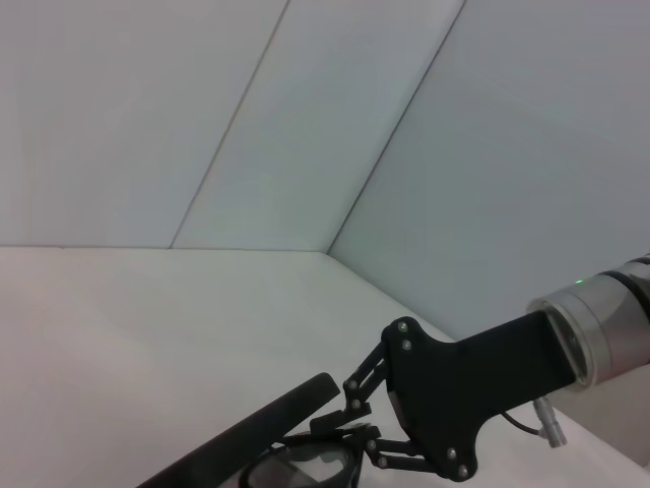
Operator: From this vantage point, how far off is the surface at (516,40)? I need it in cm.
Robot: 89.5 cm
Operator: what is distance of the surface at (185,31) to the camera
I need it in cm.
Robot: 51.7 cm
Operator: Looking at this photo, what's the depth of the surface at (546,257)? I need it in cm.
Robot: 88.0 cm
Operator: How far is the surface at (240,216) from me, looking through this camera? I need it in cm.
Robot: 74.6 cm
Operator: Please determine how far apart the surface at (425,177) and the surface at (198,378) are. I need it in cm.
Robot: 58.9 cm
